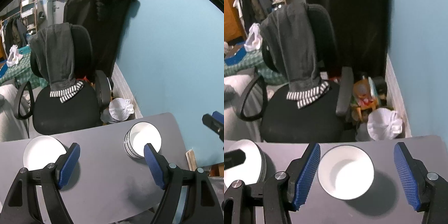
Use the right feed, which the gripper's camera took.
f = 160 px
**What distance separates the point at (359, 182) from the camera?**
approx. 334 mm

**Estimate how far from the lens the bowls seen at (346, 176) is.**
approx. 346 mm

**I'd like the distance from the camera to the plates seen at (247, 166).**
approx. 404 mm

